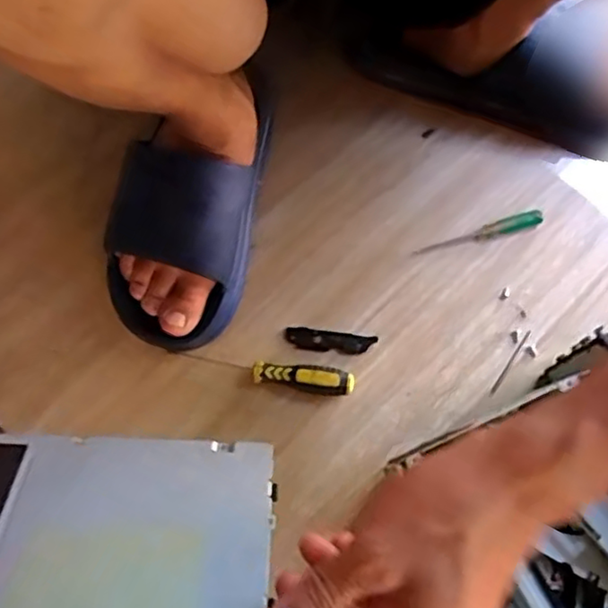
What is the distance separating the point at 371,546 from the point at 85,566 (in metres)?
0.140

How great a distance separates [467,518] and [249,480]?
12.6 cm

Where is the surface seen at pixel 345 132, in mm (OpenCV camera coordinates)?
(40, -164, 596)

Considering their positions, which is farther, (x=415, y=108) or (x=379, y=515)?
(x=415, y=108)

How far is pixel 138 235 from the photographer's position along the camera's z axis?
0.527 m

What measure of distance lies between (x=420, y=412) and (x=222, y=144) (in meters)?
0.267

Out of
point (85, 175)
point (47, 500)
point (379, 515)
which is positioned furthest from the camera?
point (85, 175)

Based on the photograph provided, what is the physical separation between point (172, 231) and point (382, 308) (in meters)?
0.190

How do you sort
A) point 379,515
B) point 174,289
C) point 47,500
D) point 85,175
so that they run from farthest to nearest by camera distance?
point 85,175 → point 174,289 → point 47,500 → point 379,515

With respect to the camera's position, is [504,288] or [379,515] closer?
[379,515]

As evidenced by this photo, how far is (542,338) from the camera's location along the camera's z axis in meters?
0.534

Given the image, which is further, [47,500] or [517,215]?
[517,215]

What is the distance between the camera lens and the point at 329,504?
0.498m

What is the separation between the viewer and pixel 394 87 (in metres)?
0.609

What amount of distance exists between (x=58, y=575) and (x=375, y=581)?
0.493 ft

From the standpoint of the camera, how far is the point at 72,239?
56.5 cm

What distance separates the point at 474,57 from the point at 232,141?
22.2 centimetres

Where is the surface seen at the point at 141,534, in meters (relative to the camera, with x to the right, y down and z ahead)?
(-0.082, 0.115, 0.316)

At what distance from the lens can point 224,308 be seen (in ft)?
1.719

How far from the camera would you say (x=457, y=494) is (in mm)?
261

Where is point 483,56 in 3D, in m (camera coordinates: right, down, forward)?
(0.152, -0.210, 0.532)

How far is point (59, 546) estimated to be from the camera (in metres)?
0.308

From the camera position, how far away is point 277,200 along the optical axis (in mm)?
570
